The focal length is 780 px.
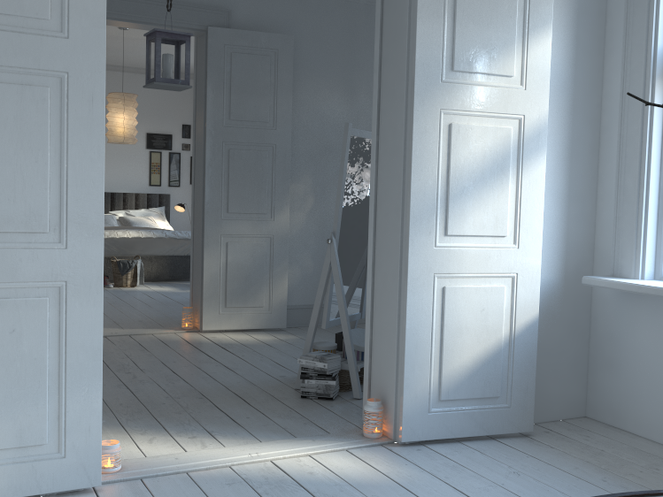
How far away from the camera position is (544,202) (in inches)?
149

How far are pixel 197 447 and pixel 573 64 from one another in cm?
251

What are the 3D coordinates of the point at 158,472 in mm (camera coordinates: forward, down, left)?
(3059, 864, 666)

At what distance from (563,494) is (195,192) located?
417 cm

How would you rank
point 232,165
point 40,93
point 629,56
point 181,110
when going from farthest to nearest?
point 181,110, point 232,165, point 629,56, point 40,93

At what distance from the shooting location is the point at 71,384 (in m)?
2.81

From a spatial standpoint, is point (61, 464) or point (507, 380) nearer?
point (61, 464)

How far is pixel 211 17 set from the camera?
238 inches

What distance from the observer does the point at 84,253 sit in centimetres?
280

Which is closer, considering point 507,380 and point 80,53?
point 80,53

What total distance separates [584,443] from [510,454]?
0.43 meters

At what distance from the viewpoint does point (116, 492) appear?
288 cm

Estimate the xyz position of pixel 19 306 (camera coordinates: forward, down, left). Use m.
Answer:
(2.72, 0.20, 1.06)

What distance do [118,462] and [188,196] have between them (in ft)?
29.5

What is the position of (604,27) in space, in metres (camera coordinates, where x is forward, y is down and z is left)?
(3.87, -1.11, -1.37)

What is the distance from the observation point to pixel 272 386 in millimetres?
4509

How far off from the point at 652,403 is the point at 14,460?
2.73 m

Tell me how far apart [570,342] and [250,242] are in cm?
299

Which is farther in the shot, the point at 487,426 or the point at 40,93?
the point at 487,426

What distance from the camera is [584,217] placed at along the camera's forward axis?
390 cm

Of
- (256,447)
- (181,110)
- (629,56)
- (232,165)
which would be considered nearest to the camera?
(256,447)

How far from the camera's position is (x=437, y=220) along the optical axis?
3419mm

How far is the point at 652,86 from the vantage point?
11.6 ft
